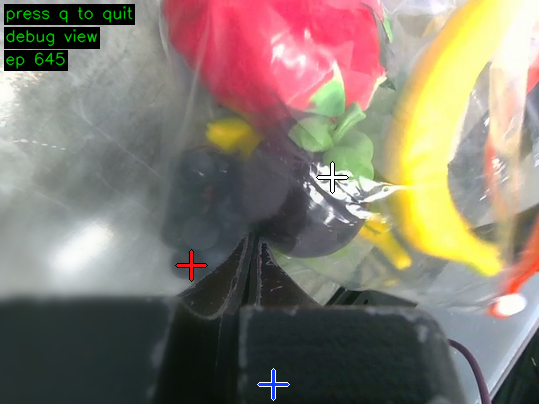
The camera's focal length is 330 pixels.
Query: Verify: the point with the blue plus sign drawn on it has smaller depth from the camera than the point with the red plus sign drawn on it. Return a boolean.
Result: True
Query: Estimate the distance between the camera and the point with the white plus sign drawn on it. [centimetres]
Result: It's about 15.3 cm away.
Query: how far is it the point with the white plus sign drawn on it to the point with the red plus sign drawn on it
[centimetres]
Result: It's about 11.6 cm.
